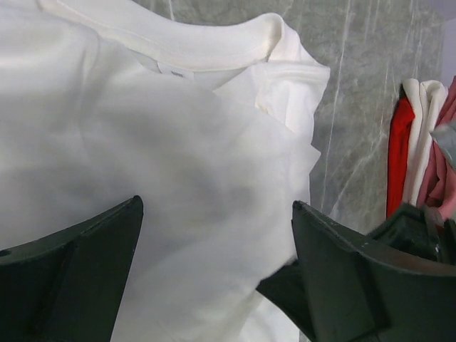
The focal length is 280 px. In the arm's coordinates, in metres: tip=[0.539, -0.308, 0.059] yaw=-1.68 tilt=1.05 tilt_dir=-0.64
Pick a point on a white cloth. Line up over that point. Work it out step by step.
White cloth: at (102, 130)
Going straight down, the gripper lands at: (183, 199)
Offset right in the picture ~ -0.049 m
Offset up in the picture ~ 0.040 m
Picture right, in the arm's axes = (cos(yaw), sin(yaw)) = (cos(-1.68), sin(-1.68)) = (-0.109, -0.994)
Picture up, in the arm's axes = (-sin(yaw), cos(yaw)) = (0.994, -0.109)
Move = offset right * picture right + offset up * picture up = -0.049 * (-0.109, -0.994) + 0.040 * (0.994, -0.109) = (0.045, 0.044) m
Target = tip + move = (0.539, -0.308) + (0.045, 0.044) = (0.584, -0.264) m
Distance to move = sqrt(0.045**2 + 0.044**2) = 0.063 m
Lined up to begin with (within 0.02 m)? 0.063 >= 0.02, so no
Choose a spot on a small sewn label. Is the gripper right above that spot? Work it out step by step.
Small sewn label: at (167, 69)
Going straight down, the gripper lands at: (183, 199)
Offset right in the picture ~ -0.012 m
Offset up in the picture ~ 0.077 m
Picture right, in the arm's axes = (cos(yaw), sin(yaw)) = (cos(-1.68), sin(-1.68)) = (-0.109, -0.994)
Picture up, in the arm's axes = (-sin(yaw), cos(yaw)) = (0.994, -0.109)
Move = offset right * picture right + offset up * picture up = -0.012 * (-0.109, -0.994) + 0.077 * (0.994, -0.109) = (0.078, 0.004) m
Target = tip + move = (0.539, -0.308) + (0.078, 0.004) = (0.617, -0.304) m
Distance to move = sqrt(0.078**2 + 0.004**2) = 0.078 m
Lined up (within 0.02 m)? 0.078 >= 0.02, so no
